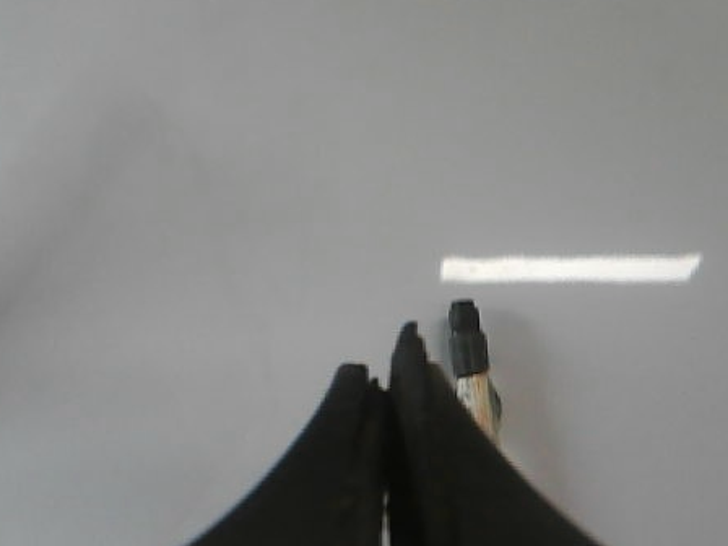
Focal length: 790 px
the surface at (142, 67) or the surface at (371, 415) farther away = surface at (142, 67)
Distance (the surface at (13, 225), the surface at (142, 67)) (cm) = 11.5
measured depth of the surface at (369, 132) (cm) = 45.4
